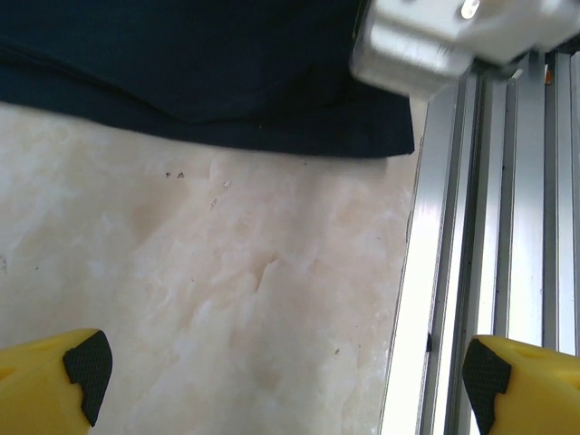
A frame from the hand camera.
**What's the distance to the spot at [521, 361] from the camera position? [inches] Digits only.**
3

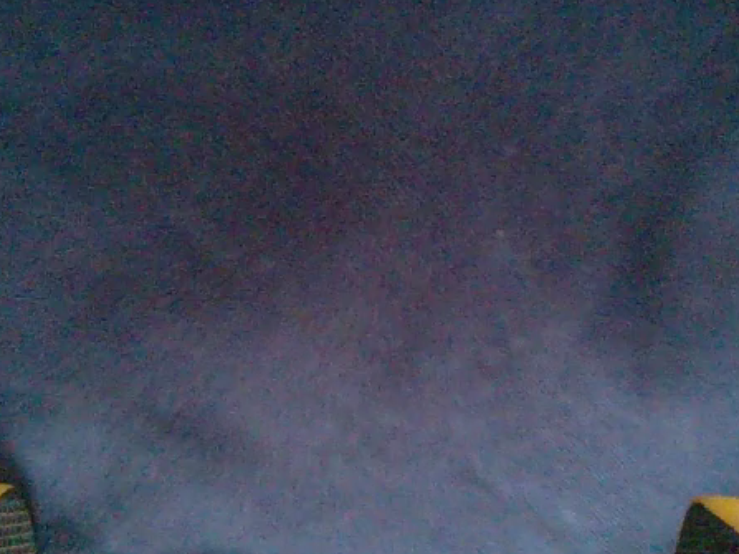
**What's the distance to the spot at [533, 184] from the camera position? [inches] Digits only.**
4

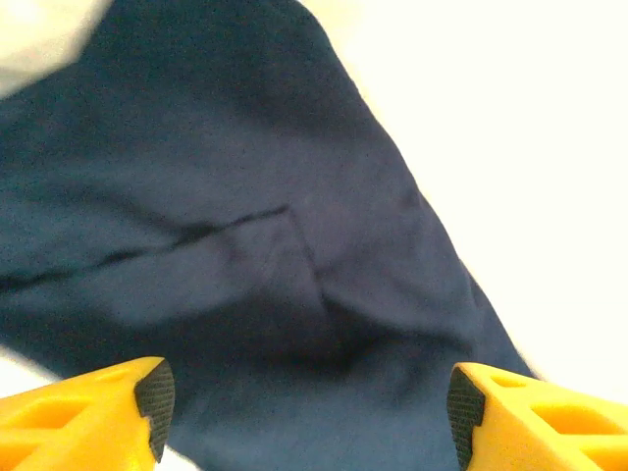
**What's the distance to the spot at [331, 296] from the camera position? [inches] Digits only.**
7

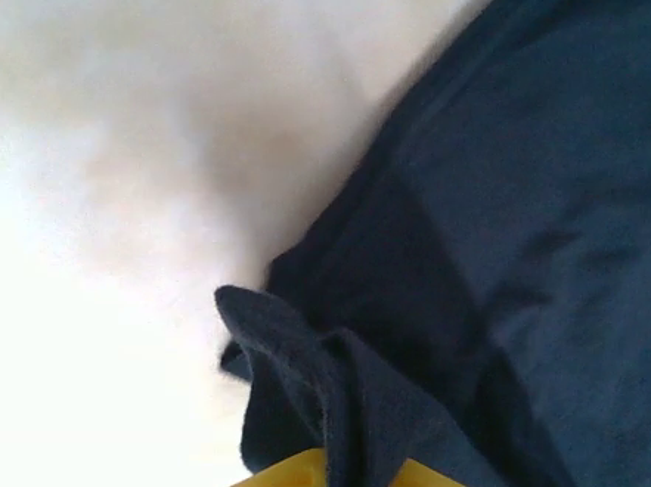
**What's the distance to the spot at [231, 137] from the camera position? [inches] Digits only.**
5

